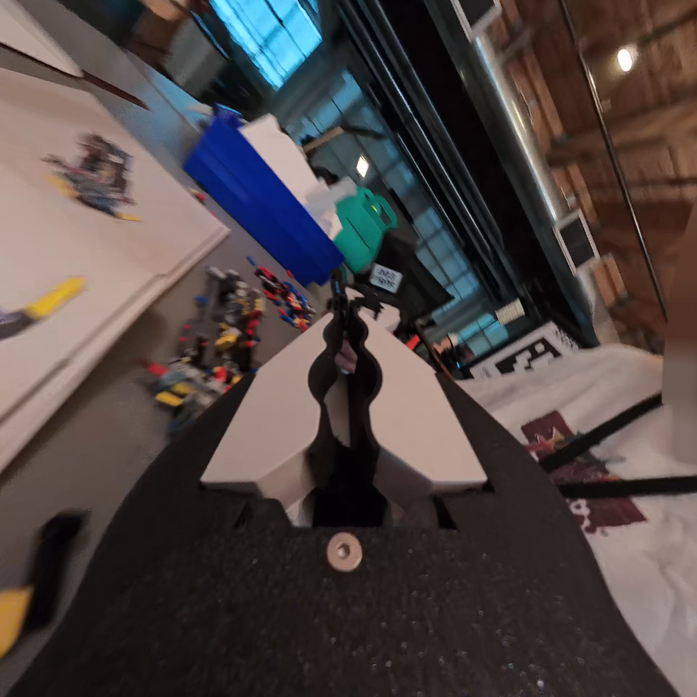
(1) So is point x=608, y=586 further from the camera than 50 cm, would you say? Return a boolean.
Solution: false
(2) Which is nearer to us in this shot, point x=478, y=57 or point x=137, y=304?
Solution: point x=137, y=304
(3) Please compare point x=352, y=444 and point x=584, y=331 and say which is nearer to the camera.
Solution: point x=352, y=444
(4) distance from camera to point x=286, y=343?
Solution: 37 cm
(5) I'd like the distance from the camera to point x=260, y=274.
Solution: 43 cm
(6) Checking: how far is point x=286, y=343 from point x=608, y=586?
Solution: 37 cm
